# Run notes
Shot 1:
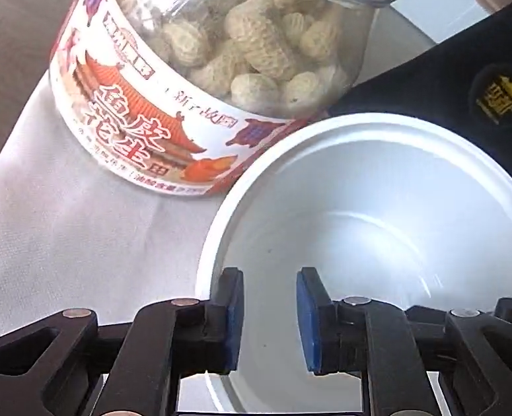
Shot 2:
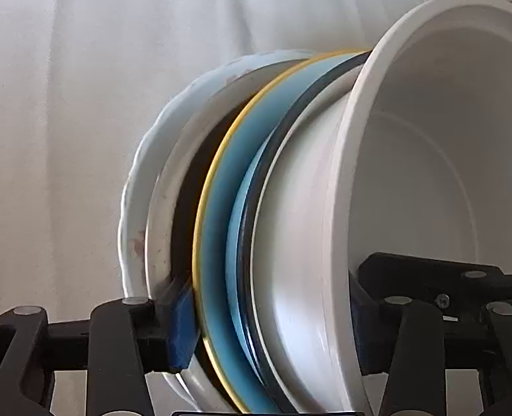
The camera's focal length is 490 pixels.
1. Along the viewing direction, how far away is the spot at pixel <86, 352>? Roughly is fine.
about 0.09 meters
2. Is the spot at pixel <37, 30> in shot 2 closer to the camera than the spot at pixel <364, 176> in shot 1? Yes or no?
no
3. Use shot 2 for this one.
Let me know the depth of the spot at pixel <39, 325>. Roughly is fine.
about 0.09 meters
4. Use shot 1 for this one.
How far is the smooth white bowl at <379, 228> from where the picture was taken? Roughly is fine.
about 0.21 meters
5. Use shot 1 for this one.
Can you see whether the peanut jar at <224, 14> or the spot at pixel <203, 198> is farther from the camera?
the spot at pixel <203, 198>
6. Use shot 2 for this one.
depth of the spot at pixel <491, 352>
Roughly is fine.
about 0.08 meters
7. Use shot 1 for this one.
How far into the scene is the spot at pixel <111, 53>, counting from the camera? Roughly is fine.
about 0.17 meters
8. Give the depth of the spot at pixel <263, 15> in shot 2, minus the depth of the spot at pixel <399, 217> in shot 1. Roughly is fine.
0.08 meters
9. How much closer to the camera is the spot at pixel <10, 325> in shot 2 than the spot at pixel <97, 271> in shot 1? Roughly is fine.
0.11 meters
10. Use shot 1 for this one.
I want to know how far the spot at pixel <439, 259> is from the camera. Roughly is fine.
about 0.21 meters
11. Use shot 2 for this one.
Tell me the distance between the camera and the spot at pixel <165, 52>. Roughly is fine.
about 0.25 meters
